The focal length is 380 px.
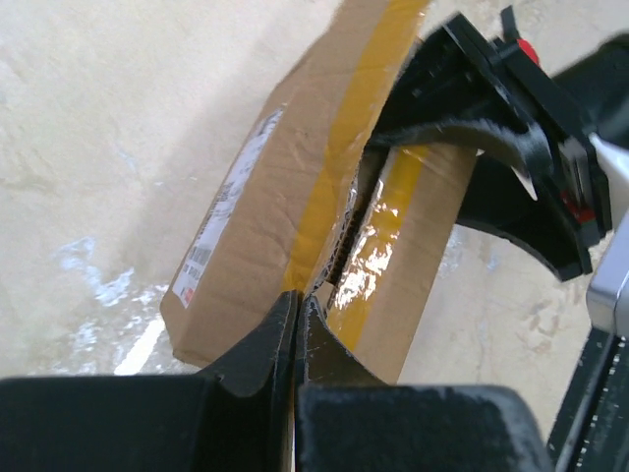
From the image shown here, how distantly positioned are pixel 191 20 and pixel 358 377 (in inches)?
13.93

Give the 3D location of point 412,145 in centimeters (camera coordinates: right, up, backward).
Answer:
(4.9, 5.1, -20.7)

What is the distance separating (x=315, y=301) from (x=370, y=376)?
5.9cm

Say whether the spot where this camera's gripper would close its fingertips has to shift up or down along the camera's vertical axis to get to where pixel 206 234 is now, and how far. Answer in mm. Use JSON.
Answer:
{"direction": "up", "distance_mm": 27}

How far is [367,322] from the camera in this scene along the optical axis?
0.20 meters

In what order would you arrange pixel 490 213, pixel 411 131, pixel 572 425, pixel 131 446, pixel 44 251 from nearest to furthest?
pixel 131 446
pixel 411 131
pixel 490 213
pixel 44 251
pixel 572 425

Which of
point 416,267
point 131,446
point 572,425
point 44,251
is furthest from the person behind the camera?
point 572,425

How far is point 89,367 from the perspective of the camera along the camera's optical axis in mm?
281

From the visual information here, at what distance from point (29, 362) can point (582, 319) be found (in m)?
0.51

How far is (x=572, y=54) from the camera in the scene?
445mm

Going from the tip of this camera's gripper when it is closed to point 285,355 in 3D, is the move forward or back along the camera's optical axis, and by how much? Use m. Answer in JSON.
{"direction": "back", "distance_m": 0.060}

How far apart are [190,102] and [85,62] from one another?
0.08 metres

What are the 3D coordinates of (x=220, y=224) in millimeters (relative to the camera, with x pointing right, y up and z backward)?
(-49, 7, -186)

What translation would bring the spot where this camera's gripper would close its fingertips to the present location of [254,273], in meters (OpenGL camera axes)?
(-0.020, 0.010, -0.011)

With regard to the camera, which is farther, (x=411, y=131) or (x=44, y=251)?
(x=44, y=251)

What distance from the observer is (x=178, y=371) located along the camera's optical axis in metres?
0.30

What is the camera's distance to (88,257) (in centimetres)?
28.8

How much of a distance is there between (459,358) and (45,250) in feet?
1.19

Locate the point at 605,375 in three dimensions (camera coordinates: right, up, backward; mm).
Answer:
(305, -146, -406)

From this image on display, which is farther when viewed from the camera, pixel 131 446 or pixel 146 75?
pixel 146 75

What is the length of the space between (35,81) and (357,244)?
284 mm

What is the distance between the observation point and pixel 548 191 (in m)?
0.20

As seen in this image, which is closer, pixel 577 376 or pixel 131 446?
pixel 131 446

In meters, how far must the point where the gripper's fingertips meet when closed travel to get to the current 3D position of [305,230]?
0.03

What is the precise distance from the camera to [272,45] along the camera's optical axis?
0.35 metres

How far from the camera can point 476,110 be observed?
6.59 inches

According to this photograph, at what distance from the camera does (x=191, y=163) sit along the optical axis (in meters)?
0.32
